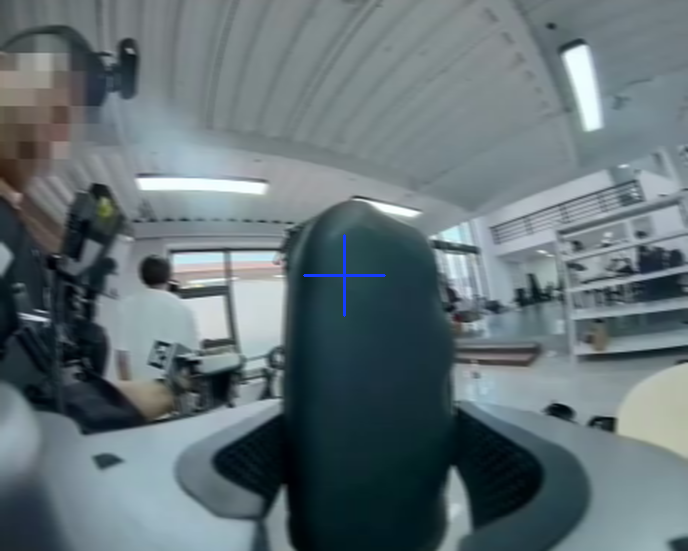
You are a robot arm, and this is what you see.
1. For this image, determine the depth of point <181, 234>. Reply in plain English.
Maybe 3.05 meters.
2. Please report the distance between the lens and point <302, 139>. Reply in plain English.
It's about 2.00 meters away.
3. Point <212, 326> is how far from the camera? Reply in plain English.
The depth is 3.44 meters.
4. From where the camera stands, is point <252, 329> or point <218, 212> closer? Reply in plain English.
I'd say point <218, 212>.
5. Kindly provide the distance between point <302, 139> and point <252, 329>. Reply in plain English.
Best guess: 3.00 meters.
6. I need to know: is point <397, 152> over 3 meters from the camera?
Nope.
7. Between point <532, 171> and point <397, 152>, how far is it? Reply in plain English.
That's roughly 2.28 meters.
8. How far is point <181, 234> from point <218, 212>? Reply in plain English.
0.69 meters or so.
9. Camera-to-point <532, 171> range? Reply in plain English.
Its depth is about 2.56 meters.
